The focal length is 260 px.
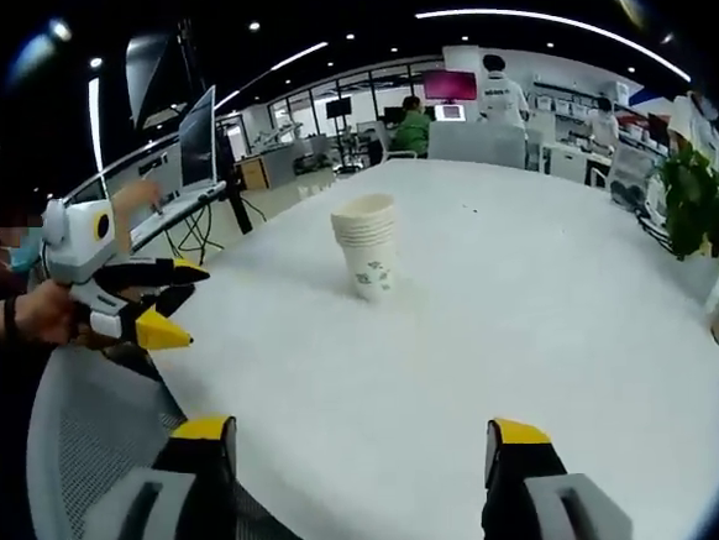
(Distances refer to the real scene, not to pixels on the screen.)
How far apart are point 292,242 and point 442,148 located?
858 mm

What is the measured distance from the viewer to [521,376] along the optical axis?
0.20 metres

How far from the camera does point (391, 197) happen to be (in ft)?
0.94

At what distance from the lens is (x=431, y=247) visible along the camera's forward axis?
0.42m

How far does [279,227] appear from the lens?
62.5 centimetres

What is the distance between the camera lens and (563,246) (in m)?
0.37

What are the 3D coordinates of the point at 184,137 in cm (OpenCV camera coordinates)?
(-51.9, -41.4, 57.4)

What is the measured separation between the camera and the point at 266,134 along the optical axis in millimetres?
4457

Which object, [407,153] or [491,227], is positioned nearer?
[491,227]

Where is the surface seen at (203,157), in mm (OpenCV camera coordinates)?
(-368, -278, 495)

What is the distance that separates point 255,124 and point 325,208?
6.03m

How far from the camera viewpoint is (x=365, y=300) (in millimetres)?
333

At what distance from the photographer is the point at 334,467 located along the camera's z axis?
0.530 feet

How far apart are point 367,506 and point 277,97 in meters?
6.78

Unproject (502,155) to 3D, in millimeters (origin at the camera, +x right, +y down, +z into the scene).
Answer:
(585, -492, 883)

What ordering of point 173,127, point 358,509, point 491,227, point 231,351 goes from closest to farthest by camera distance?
point 358,509, point 231,351, point 491,227, point 173,127

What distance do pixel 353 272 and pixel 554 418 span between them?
0.27m

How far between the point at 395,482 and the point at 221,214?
14.596ft

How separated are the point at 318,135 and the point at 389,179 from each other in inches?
191.33

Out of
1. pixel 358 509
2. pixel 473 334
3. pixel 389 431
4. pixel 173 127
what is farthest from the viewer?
pixel 173 127

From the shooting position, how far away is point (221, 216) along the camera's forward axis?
364.4cm

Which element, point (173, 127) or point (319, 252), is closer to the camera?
point (319, 252)

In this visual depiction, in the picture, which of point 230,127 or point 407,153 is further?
point 230,127
